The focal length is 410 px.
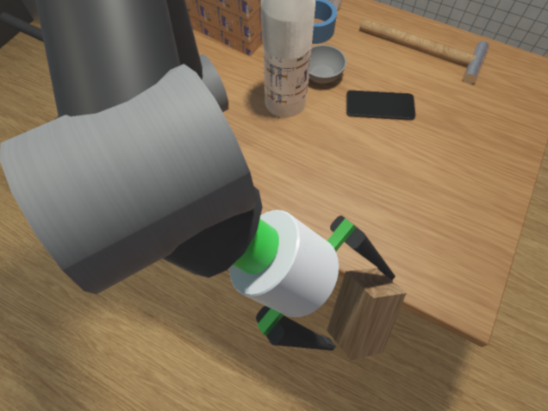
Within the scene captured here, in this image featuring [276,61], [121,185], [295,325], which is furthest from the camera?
[276,61]

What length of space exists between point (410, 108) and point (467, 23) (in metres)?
0.665

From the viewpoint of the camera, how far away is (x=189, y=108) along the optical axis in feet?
0.700

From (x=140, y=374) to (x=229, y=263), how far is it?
46.66 inches

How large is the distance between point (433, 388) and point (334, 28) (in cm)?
106.8

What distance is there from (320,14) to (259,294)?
85.9 cm

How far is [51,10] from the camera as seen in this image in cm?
22.5

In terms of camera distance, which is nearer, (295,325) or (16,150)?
(16,150)

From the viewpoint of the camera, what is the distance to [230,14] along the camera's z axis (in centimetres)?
86.3

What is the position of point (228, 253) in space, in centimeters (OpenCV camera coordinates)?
(-2.9, 3.1, 26.0)

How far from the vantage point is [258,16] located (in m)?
0.878

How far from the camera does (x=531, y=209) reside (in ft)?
4.999

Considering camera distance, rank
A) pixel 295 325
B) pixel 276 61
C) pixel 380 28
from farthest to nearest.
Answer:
pixel 380 28 > pixel 276 61 > pixel 295 325

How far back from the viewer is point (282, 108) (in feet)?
2.720

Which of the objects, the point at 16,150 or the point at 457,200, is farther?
the point at 457,200

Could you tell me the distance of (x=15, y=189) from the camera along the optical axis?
192 mm

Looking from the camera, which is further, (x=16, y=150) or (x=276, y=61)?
(x=276, y=61)

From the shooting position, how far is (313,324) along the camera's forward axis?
1339 millimetres

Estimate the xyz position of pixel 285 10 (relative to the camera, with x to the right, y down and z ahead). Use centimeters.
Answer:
(1.8, -30.2, 63.7)

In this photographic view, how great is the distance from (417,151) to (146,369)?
1.033 meters

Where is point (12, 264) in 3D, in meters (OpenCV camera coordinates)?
(-0.917, 0.208, 1.442)

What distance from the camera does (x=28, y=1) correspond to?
190.0 centimetres

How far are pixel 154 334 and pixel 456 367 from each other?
0.958 metres
